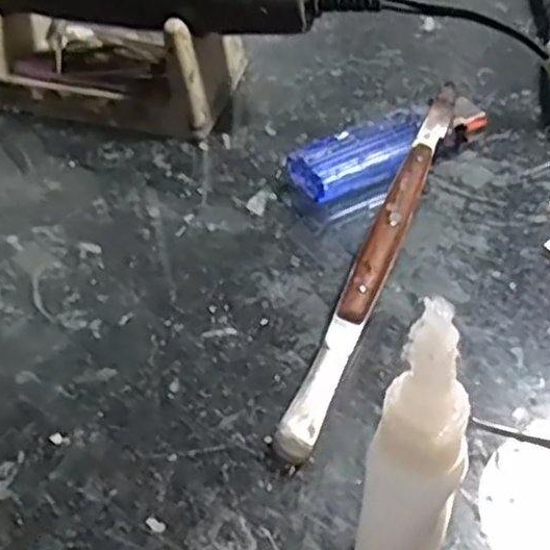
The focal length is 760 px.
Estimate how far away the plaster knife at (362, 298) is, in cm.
25.9
